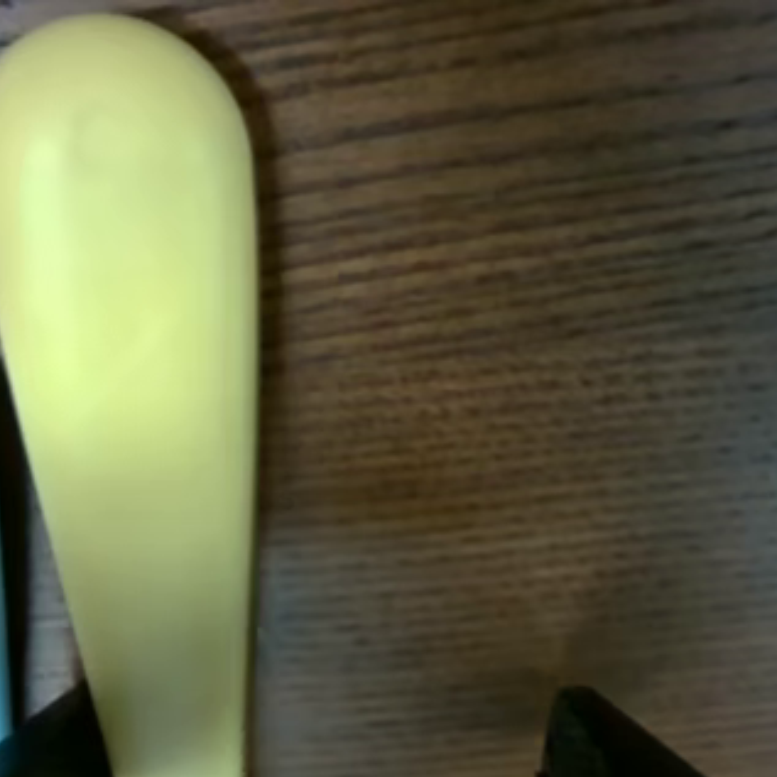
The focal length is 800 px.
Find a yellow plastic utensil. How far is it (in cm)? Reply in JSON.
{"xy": [106, 133], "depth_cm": 5.8}
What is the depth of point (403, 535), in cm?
8.6
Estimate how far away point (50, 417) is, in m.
0.07
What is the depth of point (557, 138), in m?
0.07
